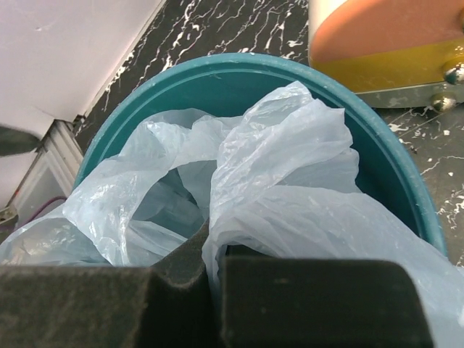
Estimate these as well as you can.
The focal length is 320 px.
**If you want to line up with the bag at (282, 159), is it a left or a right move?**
right

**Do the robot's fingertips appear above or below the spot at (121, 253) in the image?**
above

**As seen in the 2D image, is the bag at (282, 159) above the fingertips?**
yes

